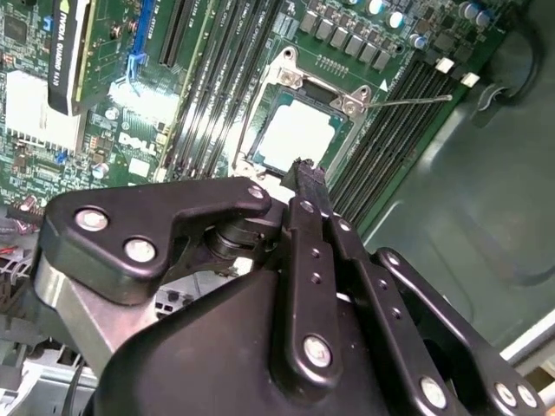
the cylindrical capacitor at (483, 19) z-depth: 7.9 in.
